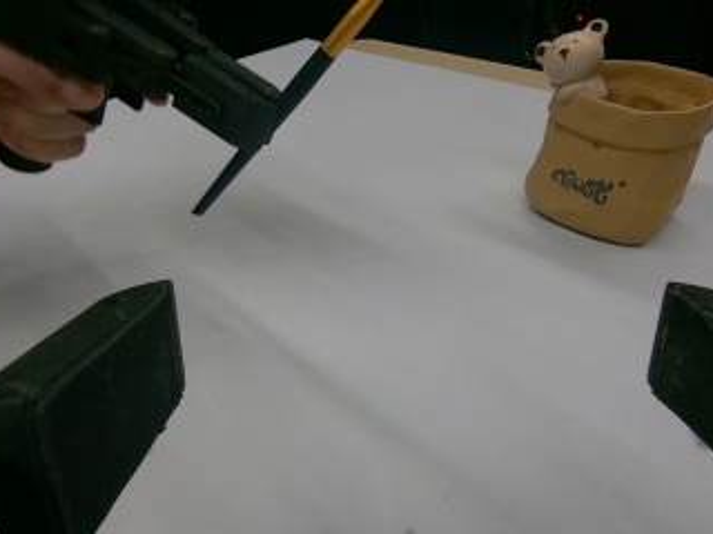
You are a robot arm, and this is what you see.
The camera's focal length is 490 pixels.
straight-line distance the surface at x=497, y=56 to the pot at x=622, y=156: 60.8 inches
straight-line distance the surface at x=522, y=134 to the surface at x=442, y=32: 56.0 inches
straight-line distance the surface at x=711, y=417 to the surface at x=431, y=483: 4.5 inches
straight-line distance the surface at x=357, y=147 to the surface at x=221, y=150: 4.5 inches
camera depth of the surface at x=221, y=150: 16.0 inches
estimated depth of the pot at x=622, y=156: 9.0 inches
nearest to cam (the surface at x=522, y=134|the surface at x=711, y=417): the surface at x=711, y=417
